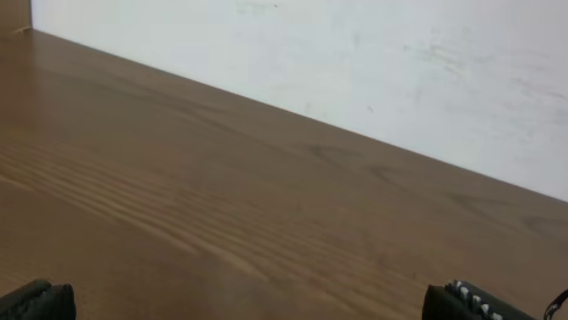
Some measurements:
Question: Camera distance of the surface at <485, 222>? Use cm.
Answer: Roughly 49.7 centimetres.

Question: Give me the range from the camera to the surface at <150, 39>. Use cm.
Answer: 61.2 centimetres.

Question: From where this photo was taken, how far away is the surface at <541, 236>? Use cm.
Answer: I'd say 50.7 centimetres.

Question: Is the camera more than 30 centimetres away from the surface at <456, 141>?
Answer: Yes.

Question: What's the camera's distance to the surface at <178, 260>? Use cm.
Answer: Depth: 31.0 centimetres.

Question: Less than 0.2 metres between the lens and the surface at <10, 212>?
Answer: No.

